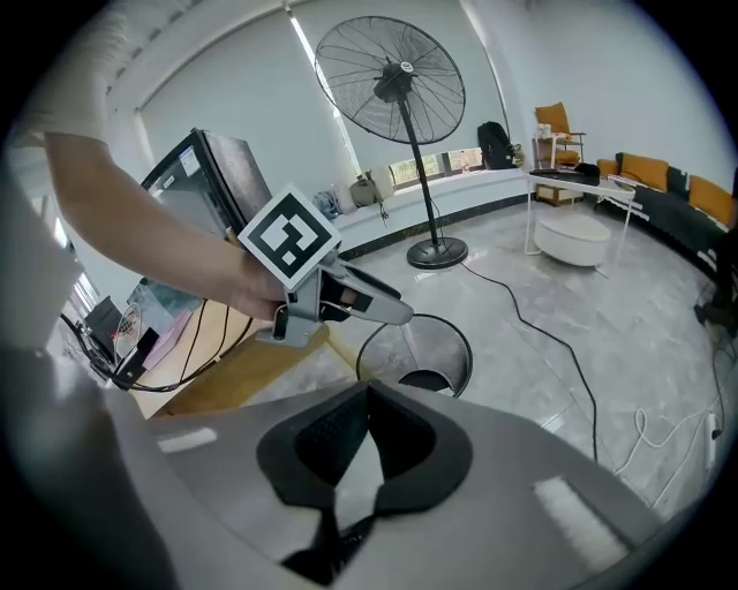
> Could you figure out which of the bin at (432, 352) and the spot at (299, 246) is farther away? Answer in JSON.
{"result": "bin at (432, 352)"}
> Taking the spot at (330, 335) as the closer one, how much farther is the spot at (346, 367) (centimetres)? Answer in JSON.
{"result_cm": 29.5}
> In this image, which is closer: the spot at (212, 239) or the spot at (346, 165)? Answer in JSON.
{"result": "spot at (212, 239)"}
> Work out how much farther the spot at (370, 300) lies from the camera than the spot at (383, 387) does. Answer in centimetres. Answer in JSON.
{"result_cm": 9.0}
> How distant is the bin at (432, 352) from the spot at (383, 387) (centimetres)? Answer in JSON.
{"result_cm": 57.2}
